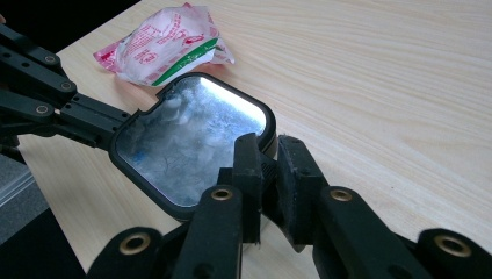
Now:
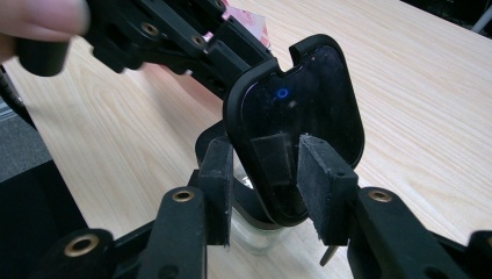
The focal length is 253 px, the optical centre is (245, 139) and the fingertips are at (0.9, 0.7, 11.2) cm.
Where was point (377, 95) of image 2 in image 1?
[358, 53]
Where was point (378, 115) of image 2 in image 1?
[361, 74]
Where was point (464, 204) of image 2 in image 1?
[476, 149]
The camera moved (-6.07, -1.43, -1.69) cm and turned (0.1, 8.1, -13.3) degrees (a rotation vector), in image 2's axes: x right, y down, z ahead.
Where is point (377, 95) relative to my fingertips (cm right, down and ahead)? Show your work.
In image 1: (358, 53)
Lens distortion: small
With the camera's turn undone = (358, 53) rotated by (-0.1, -8.1, 13.3) degrees = (333, 81)
Disparity in x = 333 − 377 = -44 px
Pixels from centre = 333 − 245 = 88 px
Depth = (focal length × move right − pixels from centre × move ahead) ÷ disparity = (253 × (-6.07) − 88 × (-1.69)) ÷ (-44) = (-1535.71 − (-148.72)) ÷ (-44) = -1386.99 ÷ (-44) = 31.5 cm
Right of the camera = (x − centre x) × depth ÷ focal length = (377 − 245) × 31.5 ÷ 253 = 16.4 cm
Down from the camera = (y − centre y) × depth ÷ focal length = (95 − 139) × 31.5 ÷ 253 = -5.5 cm
Offset = (right, down, depth) − fingertips = (16.4, -5.5, 31.5) − (0.9, 0.7, 11.2) = (15.5, -6.2, 20.3) cm
Between the fingers? no
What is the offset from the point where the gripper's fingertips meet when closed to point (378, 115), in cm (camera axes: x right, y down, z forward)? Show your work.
In image 1: (361, 74)
Lens distortion: small
With the camera's turn undone = (361, 74) rotated by (-0.1, -8.1, 13.3) degrees = (331, 101)
Disparity in x = 331 − 378 = -47 px
Pixels from centre = 331 − 245 = 86 px
Depth = (focal length × move right − pixels from centre × move ahead) ÷ disparity = (253 × (-6.07) − 86 × (-1.69)) ÷ (-47) = (-1535.71 − (-145.34)) ÷ (-47) = -1390.37 ÷ (-47) = 29.6 cm
Right of the camera = (x − centre x) × depth ÷ focal length = (378 − 245) × 29.6 ÷ 253 = 15.6 cm
Down from the camera = (y − centre y) × depth ÷ focal length = (115 − 139) × 29.6 ÷ 253 = -2.8 cm
Offset = (right, down, depth) − fingertips = (15.6, -2.8, 29.6) − (0.9, 0.7, 11.2) = (14.7, -3.5, 18.4) cm
Between the fingers? no
